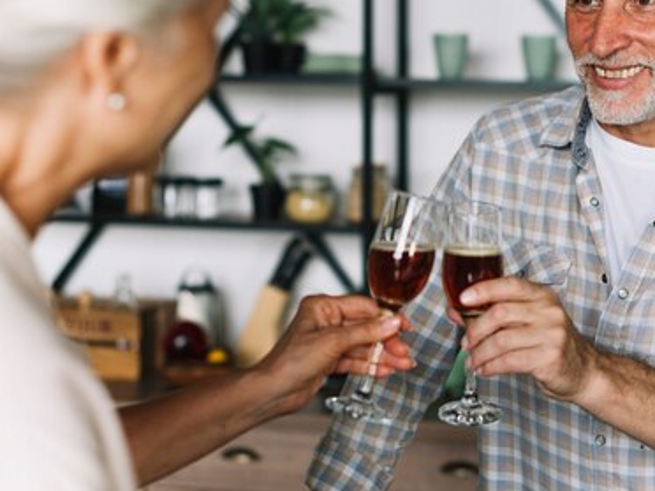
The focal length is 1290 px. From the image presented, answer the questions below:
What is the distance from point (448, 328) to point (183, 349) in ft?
6.35

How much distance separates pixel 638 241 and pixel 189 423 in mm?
775

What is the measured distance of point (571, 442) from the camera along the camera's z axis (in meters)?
1.94

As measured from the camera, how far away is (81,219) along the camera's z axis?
4031 millimetres

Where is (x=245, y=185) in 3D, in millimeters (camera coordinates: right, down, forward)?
(-263, -193, 4181)

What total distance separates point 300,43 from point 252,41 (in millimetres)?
144

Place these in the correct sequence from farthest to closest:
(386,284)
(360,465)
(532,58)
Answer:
(532,58)
(360,465)
(386,284)

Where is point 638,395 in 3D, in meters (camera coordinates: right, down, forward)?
(0.39, 0.19, 1.63)

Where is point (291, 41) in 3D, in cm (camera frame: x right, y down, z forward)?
(-11, -61, 388)

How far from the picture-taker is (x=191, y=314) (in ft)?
13.2

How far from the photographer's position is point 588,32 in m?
2.02

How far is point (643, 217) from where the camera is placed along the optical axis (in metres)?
2.06

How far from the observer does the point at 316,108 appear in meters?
4.08

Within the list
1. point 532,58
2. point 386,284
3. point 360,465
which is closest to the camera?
point 386,284

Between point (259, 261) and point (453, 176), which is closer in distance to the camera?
point (453, 176)

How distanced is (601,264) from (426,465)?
156 cm

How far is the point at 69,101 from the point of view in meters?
1.00

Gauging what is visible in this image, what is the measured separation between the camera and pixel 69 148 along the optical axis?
1030mm

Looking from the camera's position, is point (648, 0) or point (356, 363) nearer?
point (356, 363)

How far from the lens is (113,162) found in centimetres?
107

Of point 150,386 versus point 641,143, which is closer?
point 641,143

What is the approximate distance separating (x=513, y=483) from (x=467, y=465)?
4.68ft

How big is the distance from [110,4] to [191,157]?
3262mm
